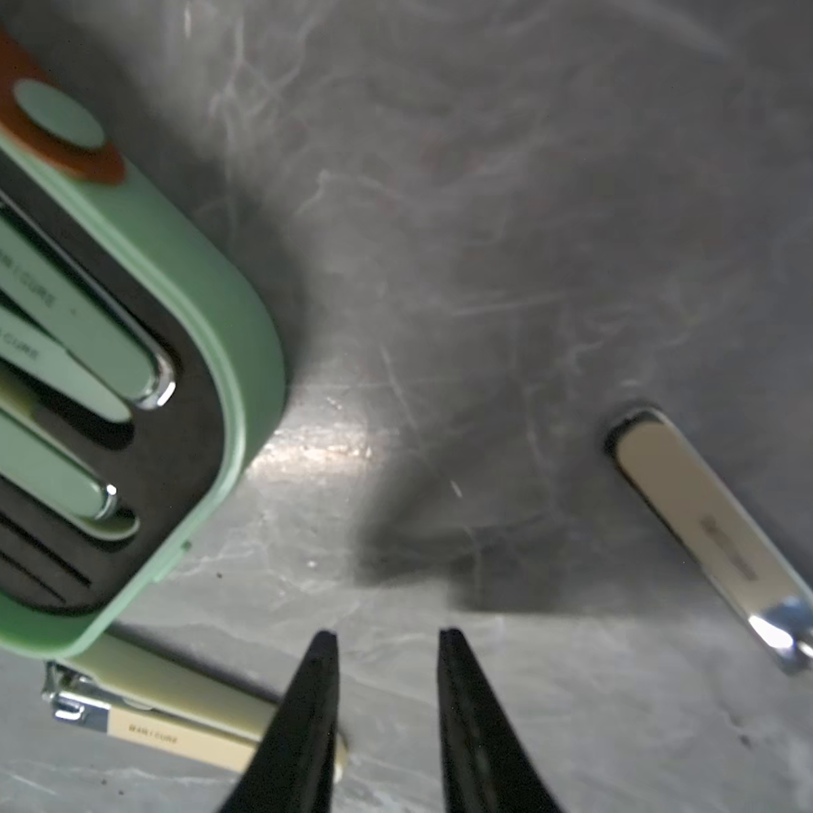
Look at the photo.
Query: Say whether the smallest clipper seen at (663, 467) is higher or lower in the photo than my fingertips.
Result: higher
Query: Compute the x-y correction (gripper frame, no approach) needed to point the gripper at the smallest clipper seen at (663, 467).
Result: right 5.4 centimeters, up 4.0 centimeters
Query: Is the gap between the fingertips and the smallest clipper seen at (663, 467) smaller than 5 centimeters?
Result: no
